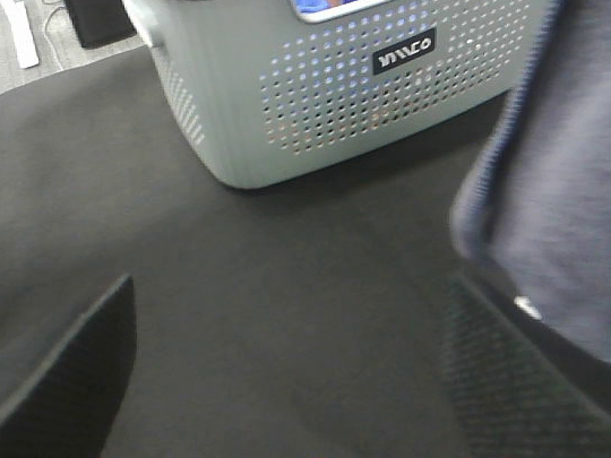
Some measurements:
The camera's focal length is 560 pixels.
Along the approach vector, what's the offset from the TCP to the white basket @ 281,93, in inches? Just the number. 12.4
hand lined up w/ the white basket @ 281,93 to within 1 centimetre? no
